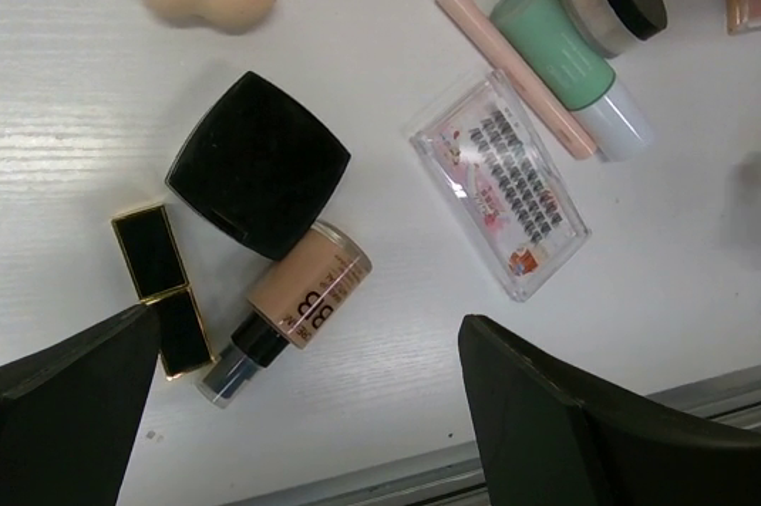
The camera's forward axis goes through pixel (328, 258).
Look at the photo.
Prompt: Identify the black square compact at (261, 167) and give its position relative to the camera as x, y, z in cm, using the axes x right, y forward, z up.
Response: [-3.0, 24.7, 4.0]

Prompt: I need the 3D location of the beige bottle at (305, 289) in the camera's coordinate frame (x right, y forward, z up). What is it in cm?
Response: [-1.0, 24.8, -1.4]

